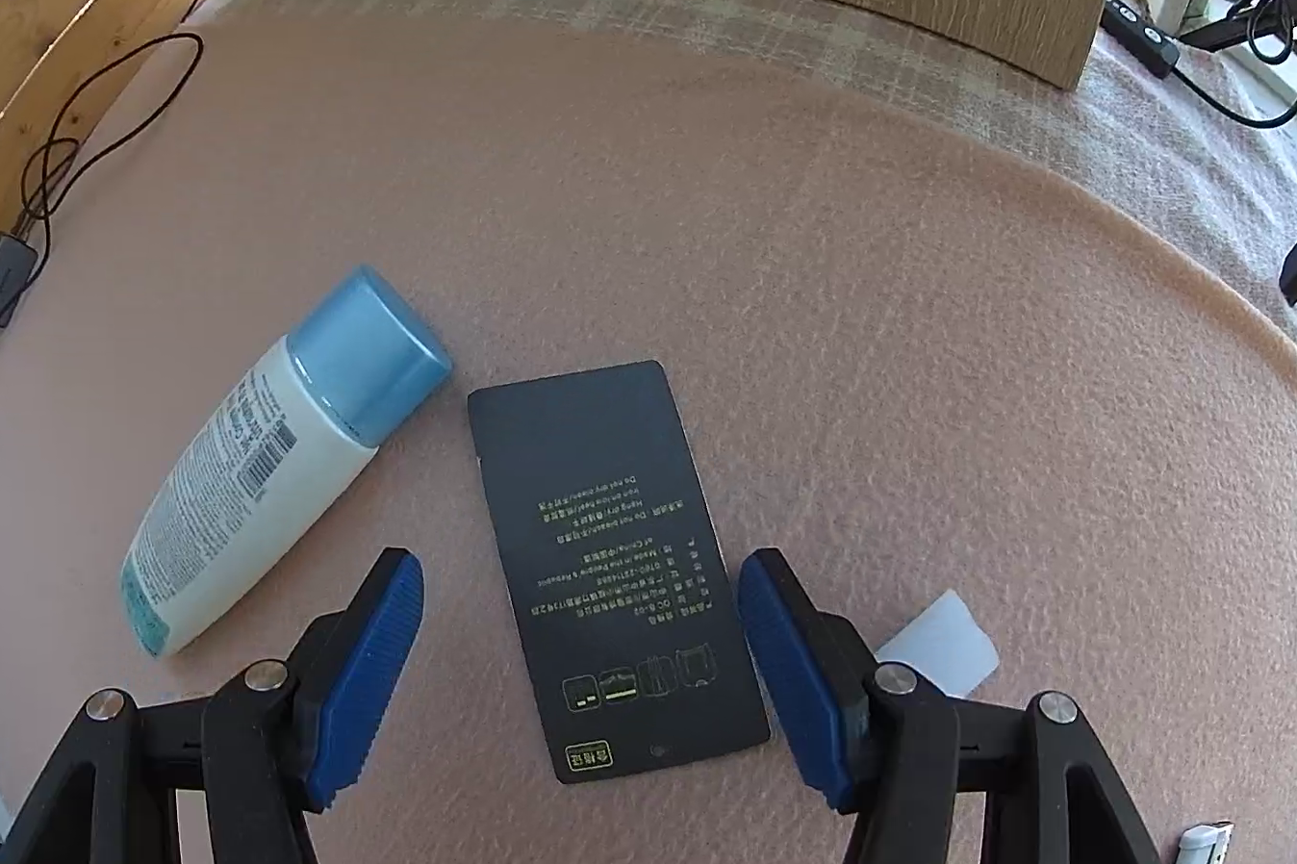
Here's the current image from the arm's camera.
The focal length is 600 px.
### How much is the width of the dark card, in centimeters?
Around 4.9 cm across.

### The light-blue cap near x=369, y=360 is how far from the dark card near x=642, y=673, in centimeters?
Around 9.6 cm, point to point.

### Estimate the distance from the camera to the light-blue cap. (in centimeters)
Looks like 13.6 cm.

### distance from camera to the dark card, in centimeters?
Estimated at 12.1 cm.

